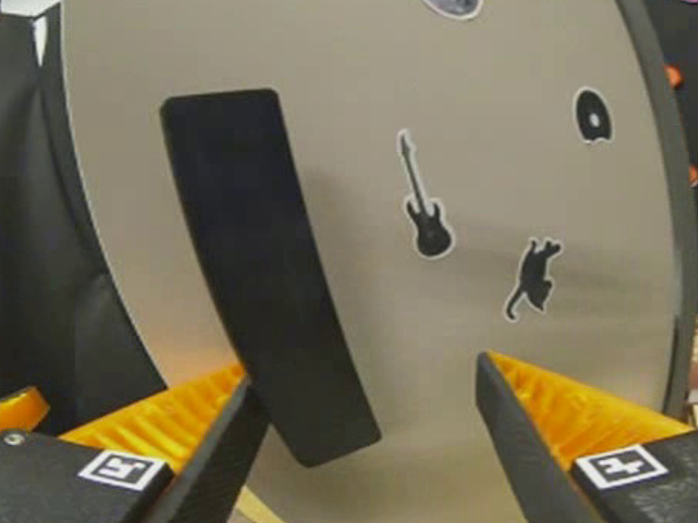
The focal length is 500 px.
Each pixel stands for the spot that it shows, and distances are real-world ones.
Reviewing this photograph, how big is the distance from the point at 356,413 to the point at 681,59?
1.049m

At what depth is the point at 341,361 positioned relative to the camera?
0.125 m

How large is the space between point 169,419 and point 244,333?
29mm

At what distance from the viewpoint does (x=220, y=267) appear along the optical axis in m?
0.104

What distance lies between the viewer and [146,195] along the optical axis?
0.121 m

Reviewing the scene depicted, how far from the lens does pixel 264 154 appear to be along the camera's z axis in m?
0.107

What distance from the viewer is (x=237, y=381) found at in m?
0.114

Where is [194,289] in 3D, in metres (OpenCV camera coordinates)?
(-0.040, 0.009, 0.121)

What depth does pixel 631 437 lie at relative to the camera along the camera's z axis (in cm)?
7.6

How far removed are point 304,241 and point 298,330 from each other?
0.080 feet

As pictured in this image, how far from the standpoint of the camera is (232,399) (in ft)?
0.337

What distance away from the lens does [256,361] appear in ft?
0.367

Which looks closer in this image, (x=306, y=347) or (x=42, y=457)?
(x=42, y=457)

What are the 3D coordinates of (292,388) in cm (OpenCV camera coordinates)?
(-1.4, 3.7, 11.8)

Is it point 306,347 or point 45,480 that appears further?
point 306,347

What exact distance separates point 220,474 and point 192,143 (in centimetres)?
7.7

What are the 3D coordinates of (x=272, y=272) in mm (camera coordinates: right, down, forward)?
(-18, 3, 111)

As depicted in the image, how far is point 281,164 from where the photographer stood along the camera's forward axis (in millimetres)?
110

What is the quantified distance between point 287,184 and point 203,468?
72 mm

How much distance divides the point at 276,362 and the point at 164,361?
29 millimetres
